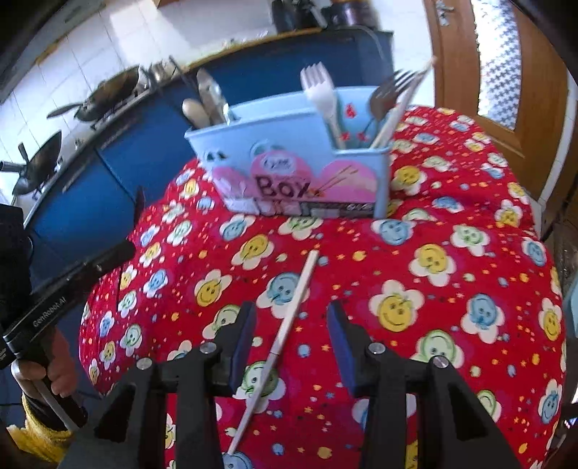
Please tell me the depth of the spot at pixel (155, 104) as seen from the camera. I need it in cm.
Close to 48.3 cm.
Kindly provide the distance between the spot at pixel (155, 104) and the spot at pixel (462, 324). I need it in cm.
Roughly 82.8 cm.
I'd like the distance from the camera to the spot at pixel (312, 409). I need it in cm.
Its depth is about 11.6 cm.
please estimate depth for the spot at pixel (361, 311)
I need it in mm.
That's 147 mm.
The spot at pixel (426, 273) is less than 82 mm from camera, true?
nope
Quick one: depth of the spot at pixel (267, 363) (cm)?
About 13.9 cm.
